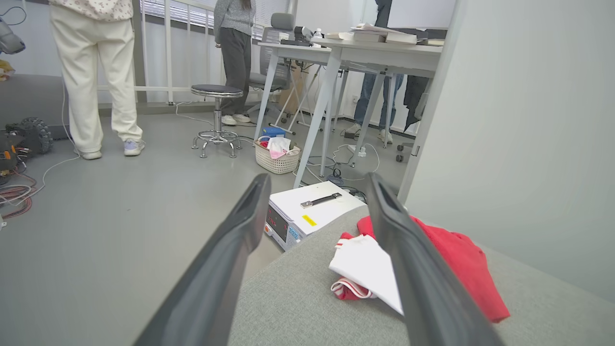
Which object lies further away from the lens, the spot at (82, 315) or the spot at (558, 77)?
That's the spot at (82, 315).

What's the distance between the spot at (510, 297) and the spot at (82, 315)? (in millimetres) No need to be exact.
My estimate is 942 mm.

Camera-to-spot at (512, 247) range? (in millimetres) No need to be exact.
Roughly 614 mm from the viewpoint.

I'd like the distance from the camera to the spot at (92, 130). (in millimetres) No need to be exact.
Somewhere near 1294 mm.

